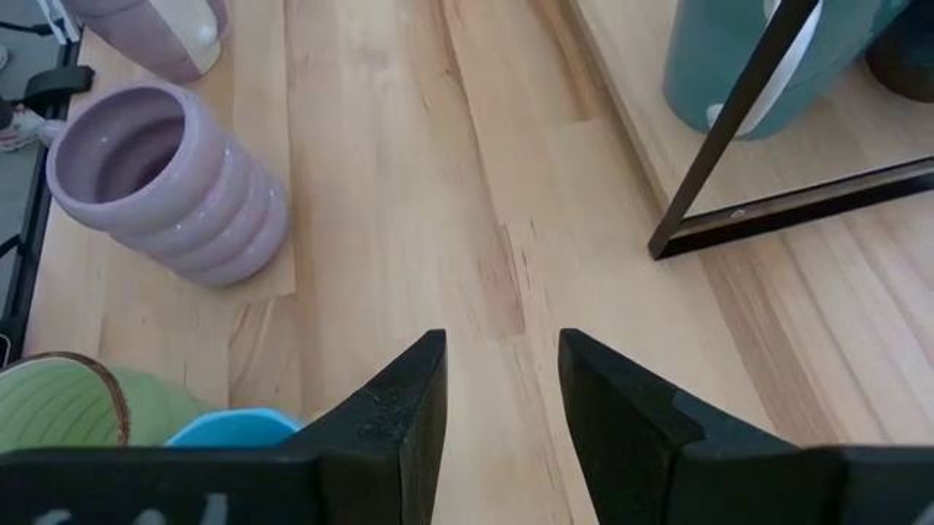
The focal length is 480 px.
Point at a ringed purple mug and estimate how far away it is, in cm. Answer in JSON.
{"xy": [132, 169], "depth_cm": 27.5}
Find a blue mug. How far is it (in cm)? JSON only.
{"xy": [718, 29], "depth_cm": 21.4}
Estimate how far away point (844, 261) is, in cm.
27.2
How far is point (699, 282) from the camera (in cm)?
27.8
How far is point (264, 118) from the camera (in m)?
0.37
